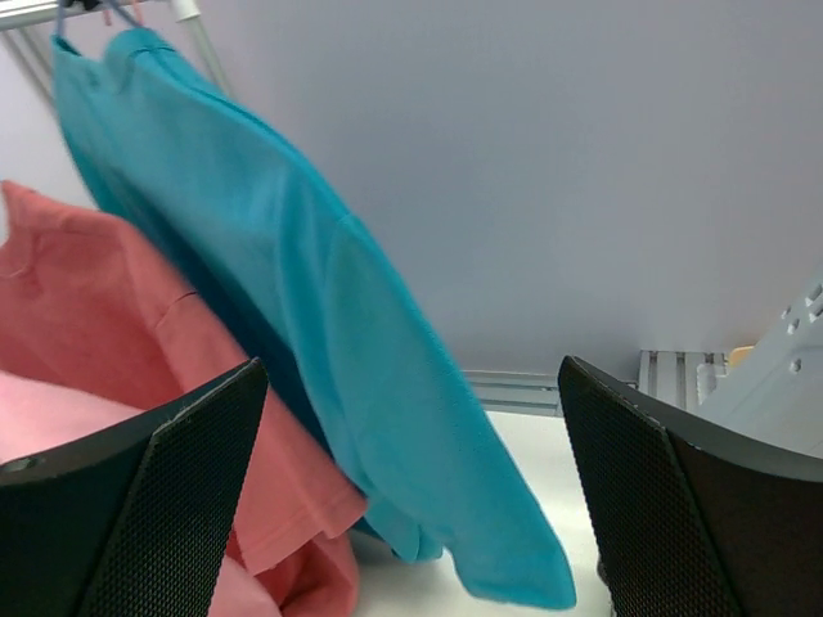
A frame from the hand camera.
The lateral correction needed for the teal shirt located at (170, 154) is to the left.
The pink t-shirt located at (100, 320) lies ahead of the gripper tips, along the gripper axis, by 6.5 inches.
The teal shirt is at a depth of 9.4 inches.
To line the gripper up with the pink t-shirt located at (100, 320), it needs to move 9.7 inches left.
